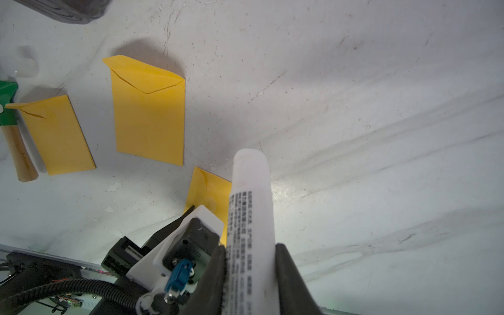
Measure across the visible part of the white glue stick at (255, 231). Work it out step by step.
Actual size ≈ 2.2 cm
Edge pixels: (227, 231), (274, 231)
Size in pixels = 274 - 227 = 47 px
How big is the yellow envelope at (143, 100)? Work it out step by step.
Actual size ≈ 12.2 cm
Edge pixels: (142, 156), (144, 63)
Size in pixels = √((144 - 142)² + (156 - 63)²) = 93 px
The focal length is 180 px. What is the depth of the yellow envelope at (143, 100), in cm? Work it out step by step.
Distance from the camera = focal length · actual size / size in pixels = 180 · 12.2 / 93 = 23.6 cm
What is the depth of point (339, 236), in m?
0.238
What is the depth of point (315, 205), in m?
0.232
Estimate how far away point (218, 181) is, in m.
0.251
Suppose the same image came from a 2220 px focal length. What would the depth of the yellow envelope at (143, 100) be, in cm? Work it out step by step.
Distance from the camera = focal length · actual size / size in pixels = 2220 · 12.2 / 93 = 291.2 cm
